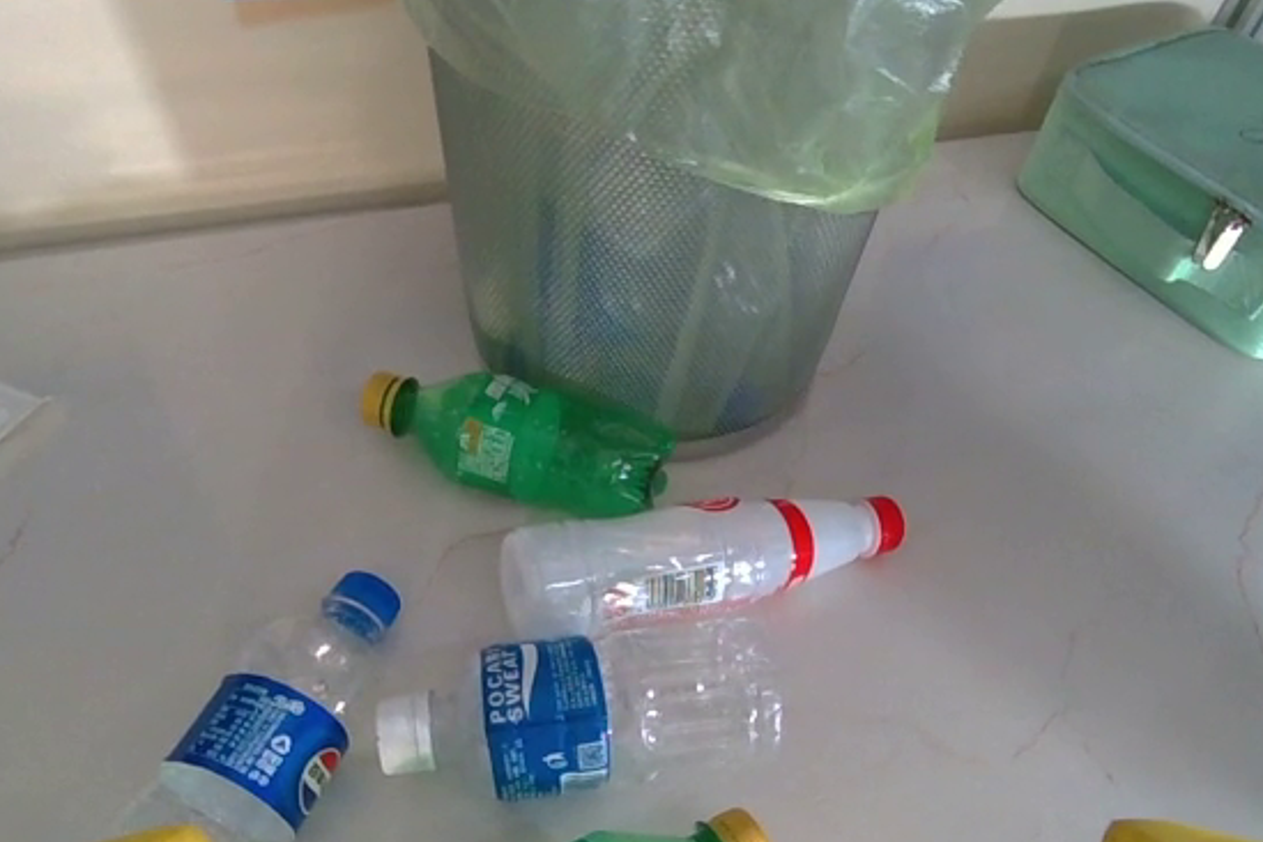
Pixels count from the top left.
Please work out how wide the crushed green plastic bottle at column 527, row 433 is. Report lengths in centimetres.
5.3 centimetres

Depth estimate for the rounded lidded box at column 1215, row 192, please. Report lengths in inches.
22.7 inches

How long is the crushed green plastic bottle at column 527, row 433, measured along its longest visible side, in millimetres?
162 millimetres

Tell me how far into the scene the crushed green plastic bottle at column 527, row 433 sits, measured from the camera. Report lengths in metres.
0.439 metres

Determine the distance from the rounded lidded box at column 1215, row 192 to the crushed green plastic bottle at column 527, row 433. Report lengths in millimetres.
478 millimetres

